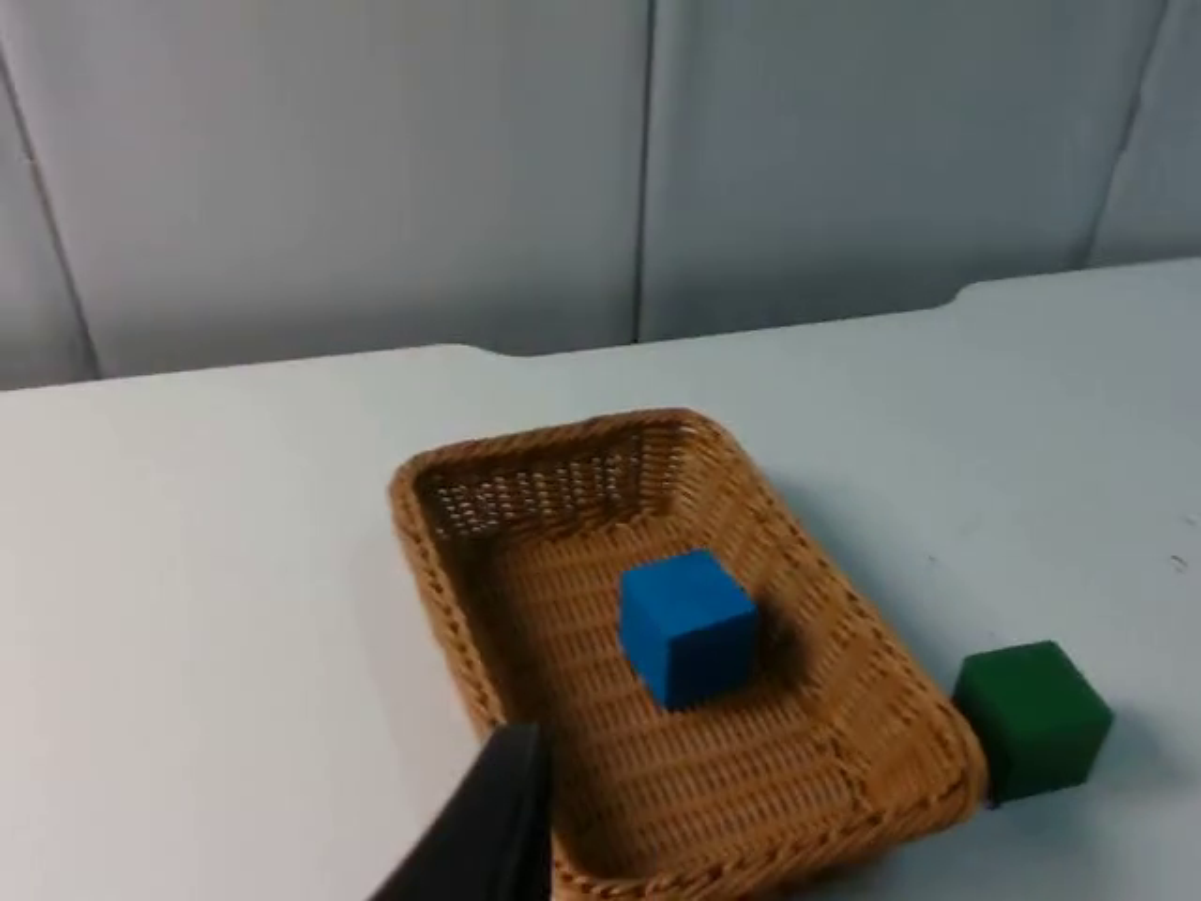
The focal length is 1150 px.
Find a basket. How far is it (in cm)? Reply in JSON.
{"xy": [547, 445], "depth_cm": 64.9}
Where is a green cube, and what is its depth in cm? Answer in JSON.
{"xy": [1031, 717], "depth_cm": 52.2}
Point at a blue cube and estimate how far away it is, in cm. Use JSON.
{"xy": [689, 629], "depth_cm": 53.7}
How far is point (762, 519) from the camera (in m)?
0.612
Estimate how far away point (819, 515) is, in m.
0.708
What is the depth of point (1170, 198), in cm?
98.5
